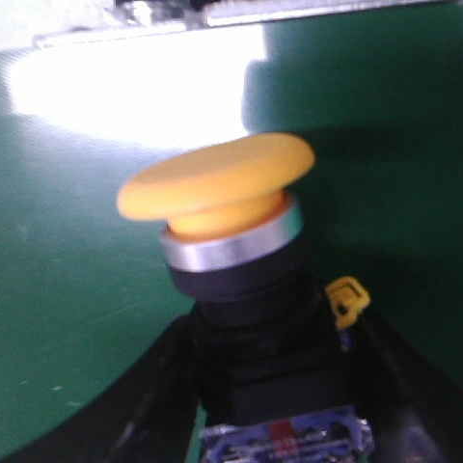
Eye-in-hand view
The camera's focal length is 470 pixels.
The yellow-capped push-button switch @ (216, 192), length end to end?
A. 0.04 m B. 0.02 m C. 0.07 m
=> A
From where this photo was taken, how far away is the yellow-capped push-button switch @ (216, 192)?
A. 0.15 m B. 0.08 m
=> B
